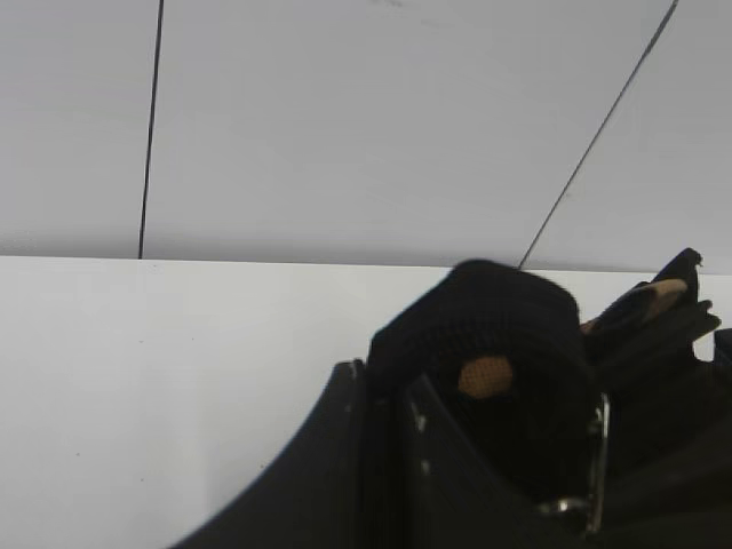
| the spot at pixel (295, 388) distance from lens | 0.386 m. |
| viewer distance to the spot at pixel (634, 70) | 0.439 m. |
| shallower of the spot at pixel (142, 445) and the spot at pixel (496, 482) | The spot at pixel (496, 482). |
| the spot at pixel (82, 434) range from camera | 0.320 m. |
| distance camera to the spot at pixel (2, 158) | 0.374 m. |
